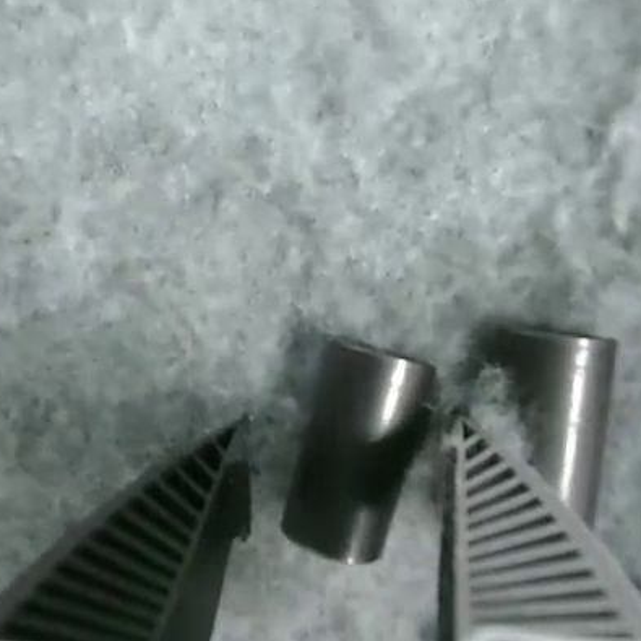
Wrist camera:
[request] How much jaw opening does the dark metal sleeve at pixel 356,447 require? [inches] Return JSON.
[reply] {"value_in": 0.7}
